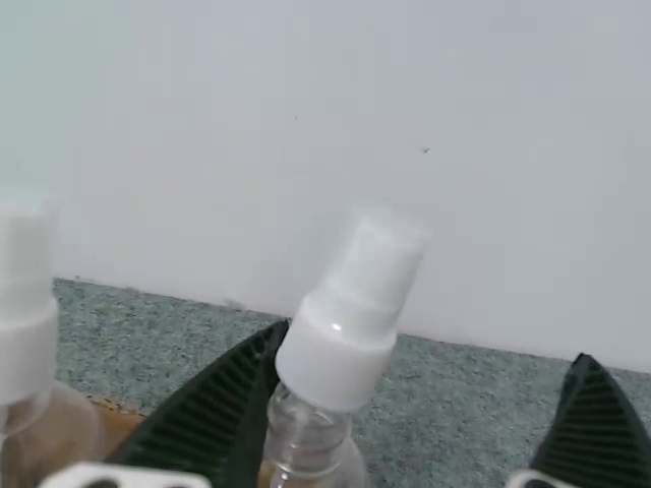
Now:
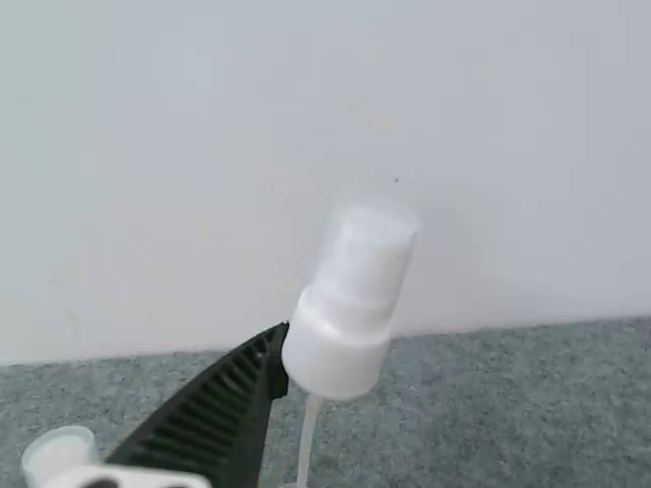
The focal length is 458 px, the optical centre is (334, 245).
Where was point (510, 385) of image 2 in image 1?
[492, 401]
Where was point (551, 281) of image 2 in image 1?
[548, 310]
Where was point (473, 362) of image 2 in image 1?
[455, 371]
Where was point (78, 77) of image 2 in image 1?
out of view
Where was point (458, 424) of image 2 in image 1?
[433, 425]
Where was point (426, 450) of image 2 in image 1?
[396, 444]
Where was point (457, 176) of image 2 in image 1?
[489, 167]
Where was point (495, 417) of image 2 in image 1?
[474, 427]
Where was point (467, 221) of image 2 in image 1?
[485, 220]
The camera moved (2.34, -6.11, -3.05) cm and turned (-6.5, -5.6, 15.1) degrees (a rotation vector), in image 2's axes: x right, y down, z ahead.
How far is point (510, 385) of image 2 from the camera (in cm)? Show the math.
Match in image 1: (492, 401)
Lens distortion: small
Without the rotation = (492, 401) rotated by (6.5, 5.6, -15.1) degrees = (568, 298)
Disparity in y = 298 - 385 = -87 px
Pixels from centre = 298 - 245 = 53 px
Depth = (focal length * move down - pixels from centre * move ahead) / disparity = (458 * (-6.11) - 53 * (-3.05)) / (-87) = (-2798.38 - (-161.65)) / (-87) = -2636.73 / (-87) = 30.3 cm
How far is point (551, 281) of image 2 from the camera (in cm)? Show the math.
Match in image 1: (548, 310)
Lens distortion: small
Without the rotation = (548, 310) rotated by (6.5, 5.6, -15.1) degrees = (608, 193)
Disparity in y = 193 - 281 = -88 px
Pixels from centre = 193 - 245 = -52 px
Depth = (focal length * move down - pixels from centre * move ahead) / disparity = (458 * (-6.11) - (-52) * (-3.05)) / (-88) = (-2798.38 - 158.6) / (-88) = -2956.98 / (-88) = 33.6 cm
